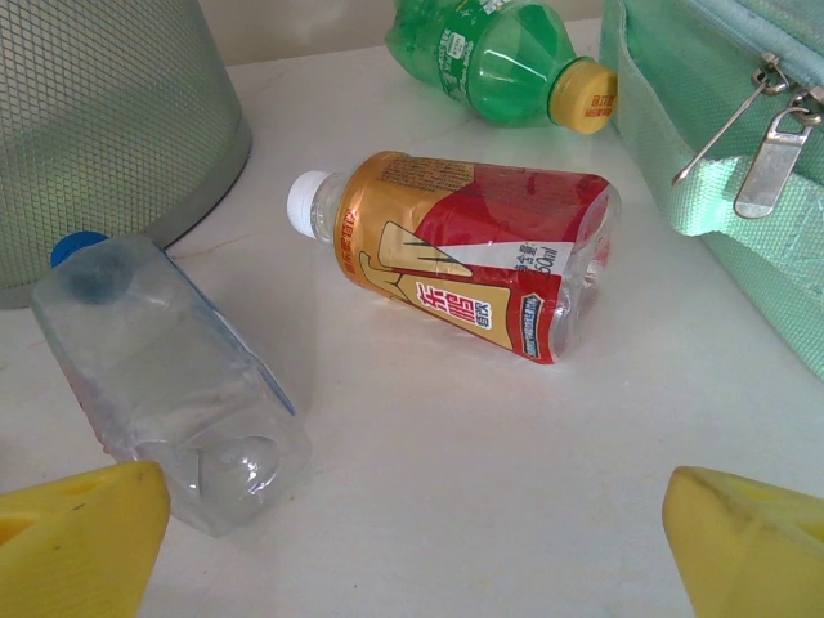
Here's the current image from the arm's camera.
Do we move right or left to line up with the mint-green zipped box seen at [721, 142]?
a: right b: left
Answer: a
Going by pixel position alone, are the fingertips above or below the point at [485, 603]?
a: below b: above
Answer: b
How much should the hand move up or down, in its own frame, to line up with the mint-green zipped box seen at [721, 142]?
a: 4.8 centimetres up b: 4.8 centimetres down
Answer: a
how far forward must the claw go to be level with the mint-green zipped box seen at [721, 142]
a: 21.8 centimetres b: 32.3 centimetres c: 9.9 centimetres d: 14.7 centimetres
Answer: c
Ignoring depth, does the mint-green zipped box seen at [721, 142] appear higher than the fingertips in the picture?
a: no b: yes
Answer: b
